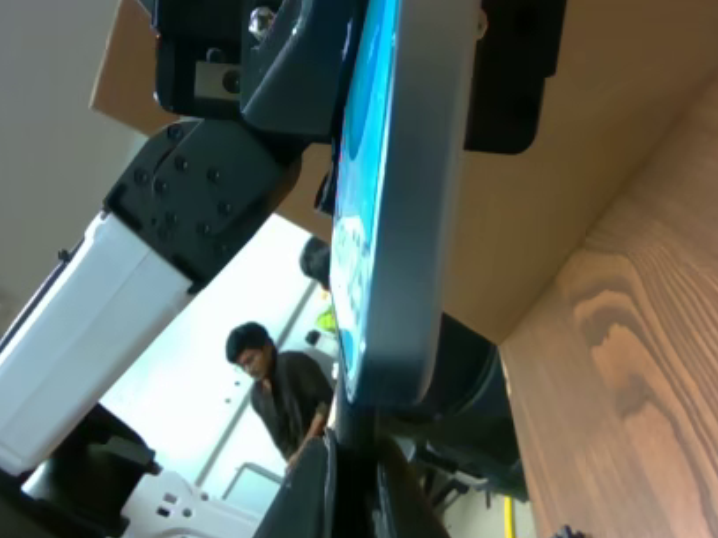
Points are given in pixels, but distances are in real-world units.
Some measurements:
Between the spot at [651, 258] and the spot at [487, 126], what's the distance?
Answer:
roughly 56.5 cm
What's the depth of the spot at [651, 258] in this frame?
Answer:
roughly 63.1 cm
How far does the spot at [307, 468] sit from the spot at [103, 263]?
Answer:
roughly 22.0 cm
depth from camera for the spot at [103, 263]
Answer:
roughly 26.6 cm
